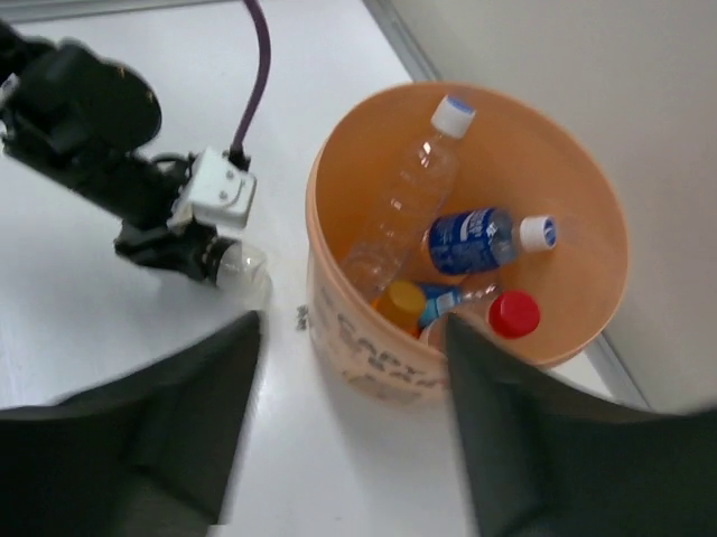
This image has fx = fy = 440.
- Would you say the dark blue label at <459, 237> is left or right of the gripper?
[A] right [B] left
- A
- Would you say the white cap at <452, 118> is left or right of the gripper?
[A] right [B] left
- A
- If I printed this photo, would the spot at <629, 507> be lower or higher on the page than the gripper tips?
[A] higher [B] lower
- B
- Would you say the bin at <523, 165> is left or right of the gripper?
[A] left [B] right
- B
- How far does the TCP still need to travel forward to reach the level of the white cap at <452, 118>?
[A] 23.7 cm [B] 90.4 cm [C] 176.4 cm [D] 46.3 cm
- A
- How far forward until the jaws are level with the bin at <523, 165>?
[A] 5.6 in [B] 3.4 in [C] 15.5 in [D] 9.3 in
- D
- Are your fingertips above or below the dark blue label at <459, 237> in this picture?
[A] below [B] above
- A
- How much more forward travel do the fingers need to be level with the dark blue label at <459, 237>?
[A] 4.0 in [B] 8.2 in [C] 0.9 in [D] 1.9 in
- B
